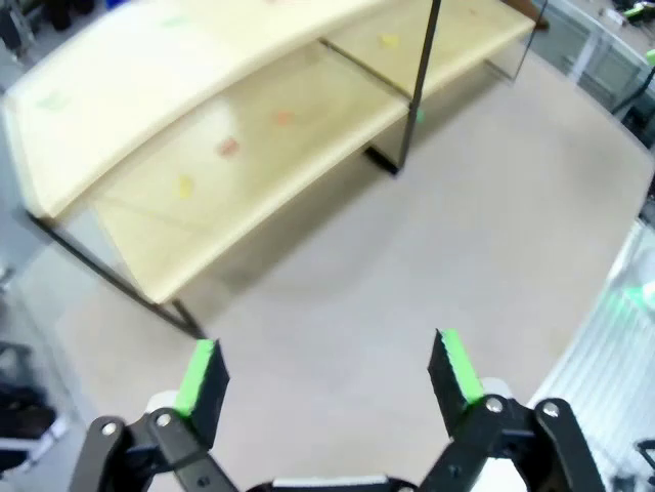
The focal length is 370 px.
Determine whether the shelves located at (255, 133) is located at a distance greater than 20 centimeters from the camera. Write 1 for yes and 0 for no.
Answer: 1
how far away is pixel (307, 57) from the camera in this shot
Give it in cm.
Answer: roughly 49.9 centimeters
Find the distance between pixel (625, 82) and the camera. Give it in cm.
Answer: roughly 183.9 centimeters
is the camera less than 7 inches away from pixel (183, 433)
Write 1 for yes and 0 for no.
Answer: 1
